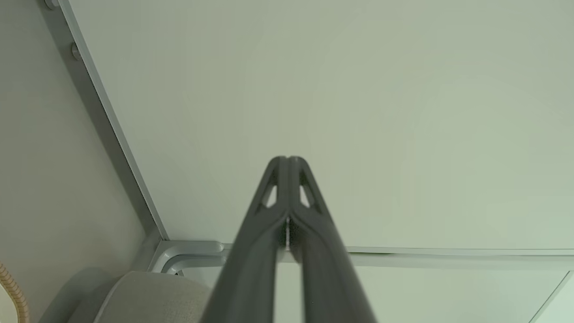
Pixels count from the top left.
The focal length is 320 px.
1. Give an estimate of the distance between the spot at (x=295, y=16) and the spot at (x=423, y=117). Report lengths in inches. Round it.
12 in
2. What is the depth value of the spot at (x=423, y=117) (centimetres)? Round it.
60 cm
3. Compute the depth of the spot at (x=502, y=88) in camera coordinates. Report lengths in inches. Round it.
21 in
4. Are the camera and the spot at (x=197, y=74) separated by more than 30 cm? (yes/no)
Yes
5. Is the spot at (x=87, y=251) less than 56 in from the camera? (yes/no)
Yes
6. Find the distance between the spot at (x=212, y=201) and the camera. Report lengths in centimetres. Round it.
78 cm
